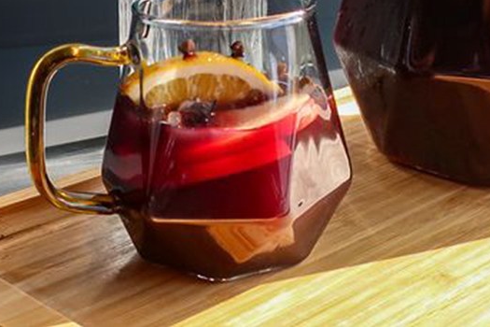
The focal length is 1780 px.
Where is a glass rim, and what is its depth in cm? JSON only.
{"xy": [234, 22], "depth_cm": 65.5}
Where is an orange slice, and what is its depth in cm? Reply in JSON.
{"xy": [197, 81], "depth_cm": 65.6}
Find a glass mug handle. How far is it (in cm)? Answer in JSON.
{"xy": [38, 122], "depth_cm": 66.2}
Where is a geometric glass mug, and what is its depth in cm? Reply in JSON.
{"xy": [213, 132], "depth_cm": 64.4}
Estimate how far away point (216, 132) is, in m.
0.645
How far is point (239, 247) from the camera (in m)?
0.662
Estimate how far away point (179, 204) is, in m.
0.652
